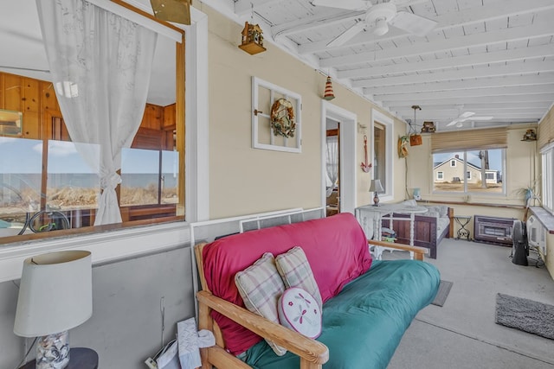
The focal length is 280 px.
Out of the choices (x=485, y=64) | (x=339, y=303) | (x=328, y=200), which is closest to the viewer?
(x=339, y=303)

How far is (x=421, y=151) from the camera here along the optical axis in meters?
6.54

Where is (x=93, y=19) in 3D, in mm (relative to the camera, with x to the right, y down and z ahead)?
(-1002, -905, 1525)

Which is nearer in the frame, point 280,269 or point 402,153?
point 280,269

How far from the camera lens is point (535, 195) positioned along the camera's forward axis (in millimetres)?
5262

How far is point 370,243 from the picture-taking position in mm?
2898

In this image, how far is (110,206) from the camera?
160 cm

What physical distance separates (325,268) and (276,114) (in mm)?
1358

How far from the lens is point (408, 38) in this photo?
102 inches

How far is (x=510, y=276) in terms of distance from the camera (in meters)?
3.79

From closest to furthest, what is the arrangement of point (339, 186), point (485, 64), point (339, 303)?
point (339, 303) → point (485, 64) → point (339, 186)

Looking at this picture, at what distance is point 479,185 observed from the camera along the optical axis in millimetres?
5992

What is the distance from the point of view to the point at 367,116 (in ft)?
14.4

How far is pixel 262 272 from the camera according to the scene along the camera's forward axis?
1.61 metres

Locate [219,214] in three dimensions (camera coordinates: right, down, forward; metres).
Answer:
(-0.42, 0.22, 2.04)

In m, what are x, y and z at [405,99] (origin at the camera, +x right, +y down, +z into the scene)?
(2.03, -1.34, 4.40)

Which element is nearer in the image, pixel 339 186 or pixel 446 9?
pixel 446 9

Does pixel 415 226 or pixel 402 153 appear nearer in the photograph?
pixel 415 226

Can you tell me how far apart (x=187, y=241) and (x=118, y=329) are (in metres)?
0.59

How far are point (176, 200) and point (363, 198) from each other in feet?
10.5

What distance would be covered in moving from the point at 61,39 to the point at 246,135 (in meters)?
1.24

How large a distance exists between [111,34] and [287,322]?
1878mm

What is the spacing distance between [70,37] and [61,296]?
4.22 ft
